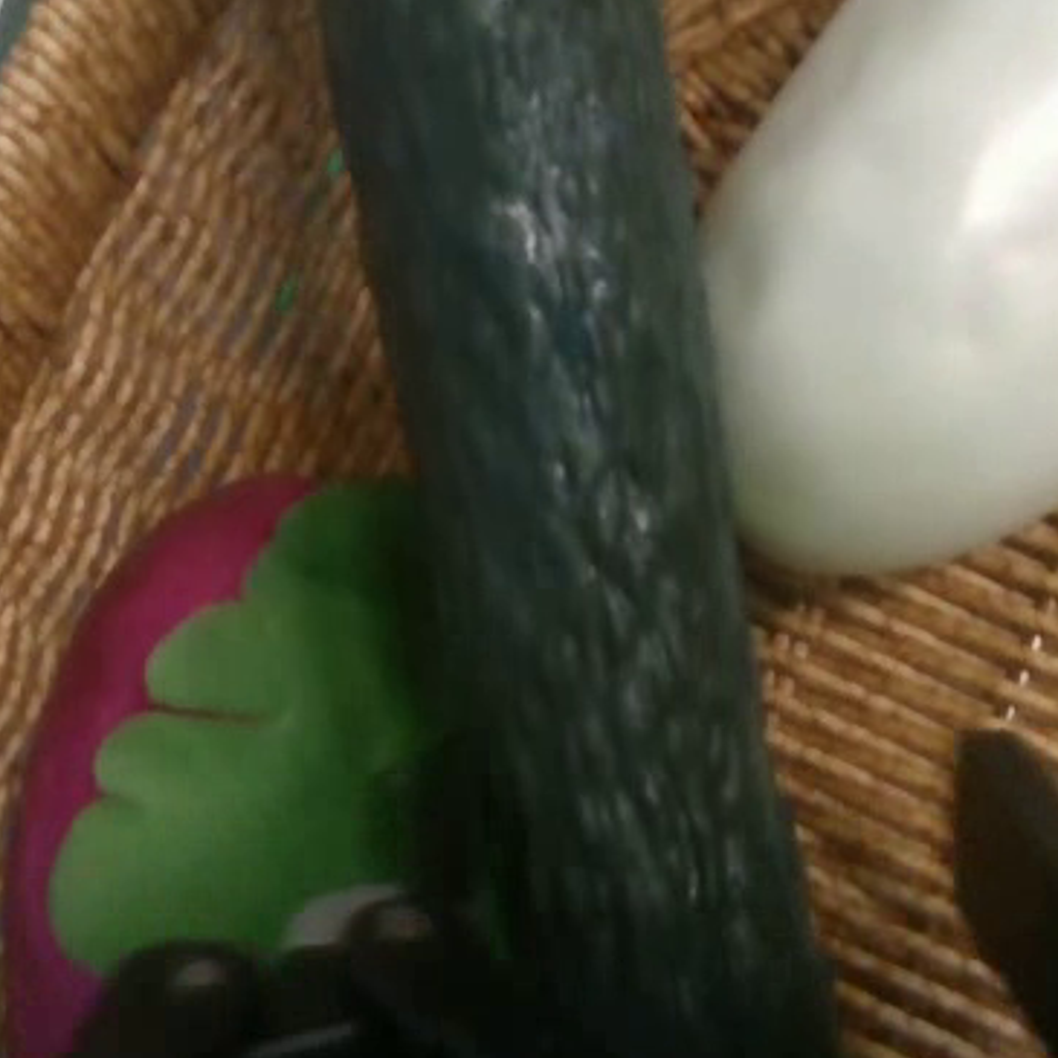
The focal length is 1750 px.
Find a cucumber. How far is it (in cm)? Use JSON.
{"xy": [491, 7], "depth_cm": 18.1}
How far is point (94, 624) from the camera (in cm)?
22.2
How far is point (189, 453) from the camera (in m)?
0.246
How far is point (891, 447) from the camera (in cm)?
20.2
